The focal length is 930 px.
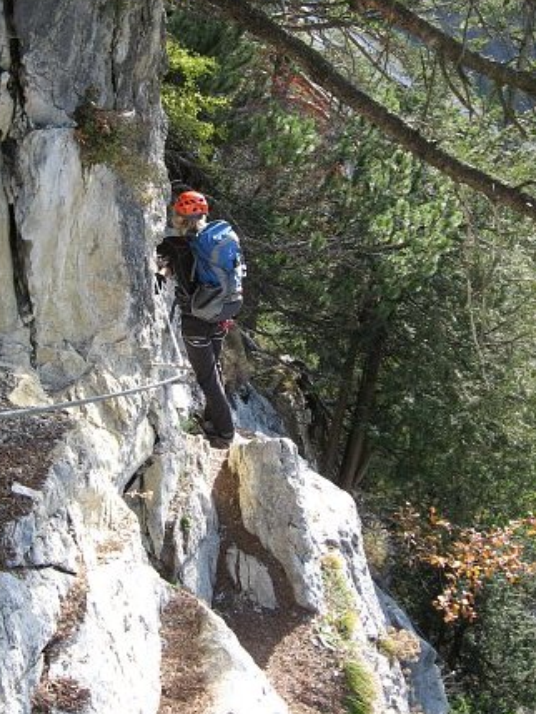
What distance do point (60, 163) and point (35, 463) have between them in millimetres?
2003

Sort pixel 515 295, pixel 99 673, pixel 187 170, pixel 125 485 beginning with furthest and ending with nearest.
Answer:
pixel 515 295 > pixel 187 170 > pixel 125 485 > pixel 99 673

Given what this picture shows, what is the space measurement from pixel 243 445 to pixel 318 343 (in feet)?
18.1

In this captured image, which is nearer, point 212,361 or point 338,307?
point 212,361

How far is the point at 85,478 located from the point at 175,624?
4.75 ft

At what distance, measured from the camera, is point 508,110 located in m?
5.83

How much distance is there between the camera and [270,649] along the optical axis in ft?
26.0

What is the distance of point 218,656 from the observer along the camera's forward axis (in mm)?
6215

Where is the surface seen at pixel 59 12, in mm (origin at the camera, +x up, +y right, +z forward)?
(2229, -1351, 5899)

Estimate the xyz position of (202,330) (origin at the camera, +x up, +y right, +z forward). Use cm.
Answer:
(23, -55, 783)

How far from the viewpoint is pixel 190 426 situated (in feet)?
29.5

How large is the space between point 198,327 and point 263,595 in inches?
98.5

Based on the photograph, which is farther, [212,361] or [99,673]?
[212,361]

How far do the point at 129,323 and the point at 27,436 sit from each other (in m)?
1.44

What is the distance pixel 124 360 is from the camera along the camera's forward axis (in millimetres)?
6750

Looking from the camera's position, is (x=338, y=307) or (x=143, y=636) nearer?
(x=143, y=636)

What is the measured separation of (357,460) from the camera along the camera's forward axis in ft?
49.5

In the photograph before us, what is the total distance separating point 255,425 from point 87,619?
7.71m

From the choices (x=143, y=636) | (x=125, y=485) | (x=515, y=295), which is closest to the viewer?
(x=143, y=636)

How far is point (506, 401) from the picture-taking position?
13.7 meters

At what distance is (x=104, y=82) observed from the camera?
635cm

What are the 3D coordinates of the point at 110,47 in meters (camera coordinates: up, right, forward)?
(2.15, -1.09, 6.36)

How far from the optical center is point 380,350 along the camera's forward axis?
14260mm
